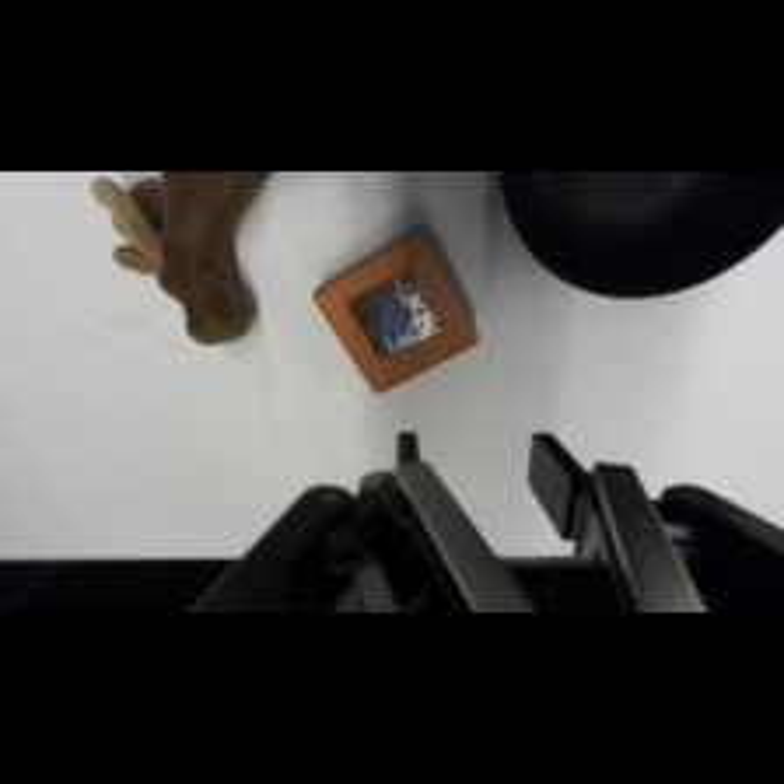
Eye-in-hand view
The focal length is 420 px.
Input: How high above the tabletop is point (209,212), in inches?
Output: around 1.9 inches
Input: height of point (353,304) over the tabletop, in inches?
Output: around 1.4 inches
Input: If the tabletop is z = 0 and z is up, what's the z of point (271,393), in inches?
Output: around 0.0 inches
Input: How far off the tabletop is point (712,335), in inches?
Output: around 0.0 inches
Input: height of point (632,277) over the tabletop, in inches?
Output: around 1.6 inches
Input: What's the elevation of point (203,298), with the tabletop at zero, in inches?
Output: around 2.0 inches
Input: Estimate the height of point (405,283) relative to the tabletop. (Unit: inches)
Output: around 1.4 inches
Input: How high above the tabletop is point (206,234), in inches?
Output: around 1.7 inches
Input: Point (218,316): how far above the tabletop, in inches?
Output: around 2.1 inches
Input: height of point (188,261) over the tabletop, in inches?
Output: around 1.8 inches
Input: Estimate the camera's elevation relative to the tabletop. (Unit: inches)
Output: around 13.3 inches
